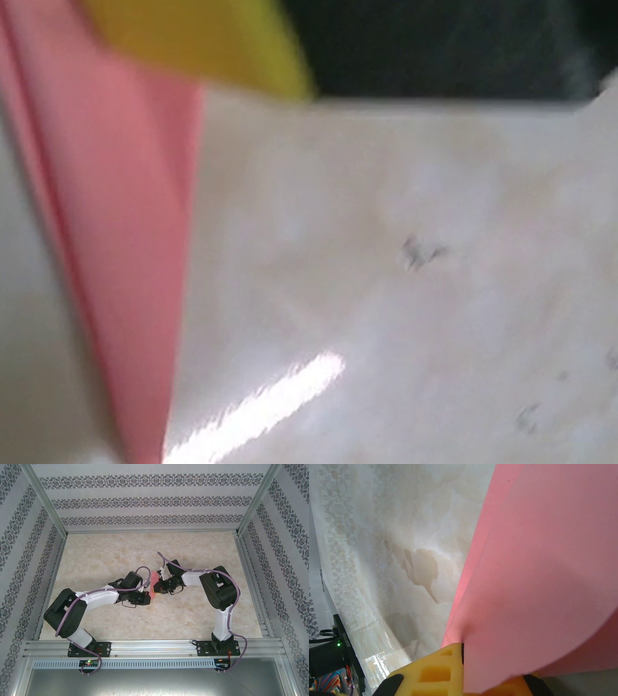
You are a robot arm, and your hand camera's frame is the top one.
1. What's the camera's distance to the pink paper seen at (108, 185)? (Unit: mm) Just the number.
116
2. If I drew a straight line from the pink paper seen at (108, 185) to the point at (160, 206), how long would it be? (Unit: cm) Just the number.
0.9
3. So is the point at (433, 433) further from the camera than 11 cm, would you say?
yes
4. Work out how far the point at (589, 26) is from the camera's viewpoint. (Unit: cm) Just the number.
8.5
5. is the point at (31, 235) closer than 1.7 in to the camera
no
